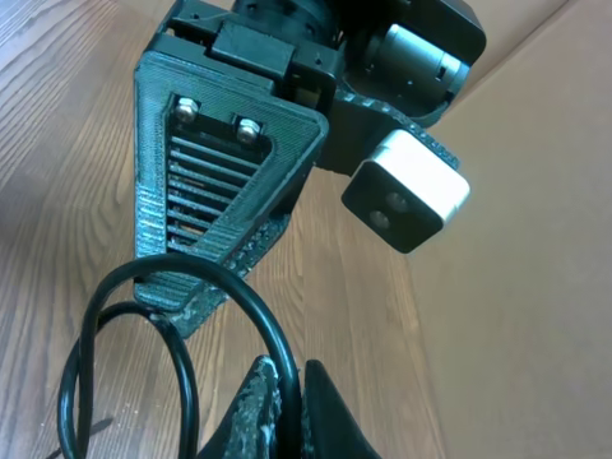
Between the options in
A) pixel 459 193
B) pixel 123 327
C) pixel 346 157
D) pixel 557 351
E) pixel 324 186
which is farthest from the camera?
pixel 324 186

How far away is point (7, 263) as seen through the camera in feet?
1.369

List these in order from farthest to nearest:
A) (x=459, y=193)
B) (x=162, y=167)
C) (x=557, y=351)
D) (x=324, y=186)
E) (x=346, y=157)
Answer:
(x=324, y=186)
(x=557, y=351)
(x=346, y=157)
(x=459, y=193)
(x=162, y=167)

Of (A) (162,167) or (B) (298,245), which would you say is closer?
(A) (162,167)

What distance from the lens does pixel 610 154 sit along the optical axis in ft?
1.942

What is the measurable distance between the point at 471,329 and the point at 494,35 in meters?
0.597

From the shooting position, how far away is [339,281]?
69.8 cm

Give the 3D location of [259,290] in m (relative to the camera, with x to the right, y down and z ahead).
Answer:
(-0.066, 0.086, 0.587)

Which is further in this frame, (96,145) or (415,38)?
(96,145)

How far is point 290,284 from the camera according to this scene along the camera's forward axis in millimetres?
630

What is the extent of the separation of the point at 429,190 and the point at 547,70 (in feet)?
2.446

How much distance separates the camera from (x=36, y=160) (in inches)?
19.67

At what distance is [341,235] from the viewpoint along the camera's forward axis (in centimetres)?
77.0

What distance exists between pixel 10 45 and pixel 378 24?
603mm

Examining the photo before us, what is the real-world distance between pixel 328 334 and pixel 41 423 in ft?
1.221

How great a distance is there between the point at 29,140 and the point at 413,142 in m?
0.522

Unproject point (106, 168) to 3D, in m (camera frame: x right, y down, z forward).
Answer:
(-0.269, -0.082, 0.552)

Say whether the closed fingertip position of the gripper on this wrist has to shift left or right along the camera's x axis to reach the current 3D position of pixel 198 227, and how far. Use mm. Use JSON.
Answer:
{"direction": "left", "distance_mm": 34}

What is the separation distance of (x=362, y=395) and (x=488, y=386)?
18.8 centimetres

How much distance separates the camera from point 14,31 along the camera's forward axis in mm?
593

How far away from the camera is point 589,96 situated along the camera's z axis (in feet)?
2.146

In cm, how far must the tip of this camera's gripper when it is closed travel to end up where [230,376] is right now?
42.9

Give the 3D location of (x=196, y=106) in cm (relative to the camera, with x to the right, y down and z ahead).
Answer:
(-3.6, -4.0, 13.5)

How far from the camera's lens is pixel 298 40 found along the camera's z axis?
14.9 cm

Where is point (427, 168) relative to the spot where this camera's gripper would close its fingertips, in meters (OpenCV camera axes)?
(0.051, -0.059, 0.073)

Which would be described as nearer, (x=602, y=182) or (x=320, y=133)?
(x=320, y=133)

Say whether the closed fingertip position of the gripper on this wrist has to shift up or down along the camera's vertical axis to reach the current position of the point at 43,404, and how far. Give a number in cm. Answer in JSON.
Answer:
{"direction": "down", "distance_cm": 12.6}
